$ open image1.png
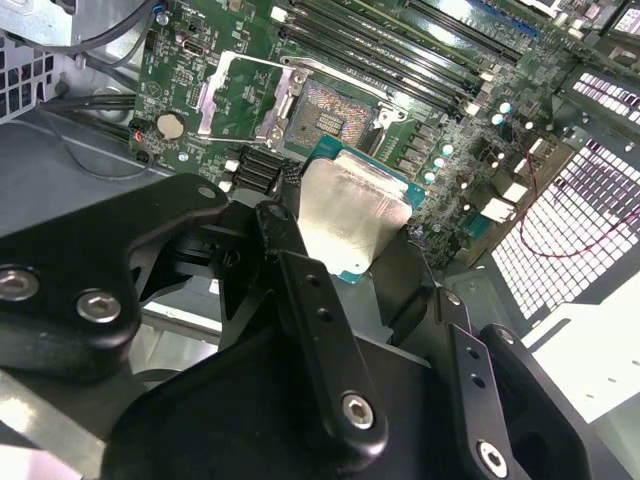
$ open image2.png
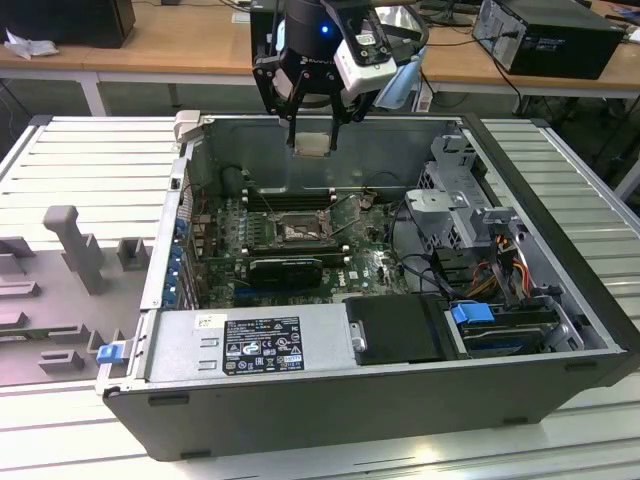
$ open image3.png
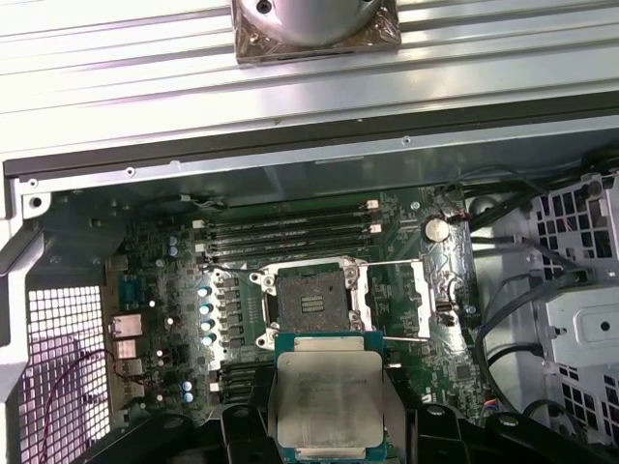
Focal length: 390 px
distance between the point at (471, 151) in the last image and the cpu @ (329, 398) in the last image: 0.152 meters.
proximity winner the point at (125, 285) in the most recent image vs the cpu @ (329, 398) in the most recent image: The cpu @ (329, 398) in the most recent image.
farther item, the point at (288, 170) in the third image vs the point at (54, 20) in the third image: The point at (54, 20) in the third image.
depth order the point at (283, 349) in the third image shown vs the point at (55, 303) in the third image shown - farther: The point at (55, 303) in the third image shown.
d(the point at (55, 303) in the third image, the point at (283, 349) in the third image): 0.177 meters.
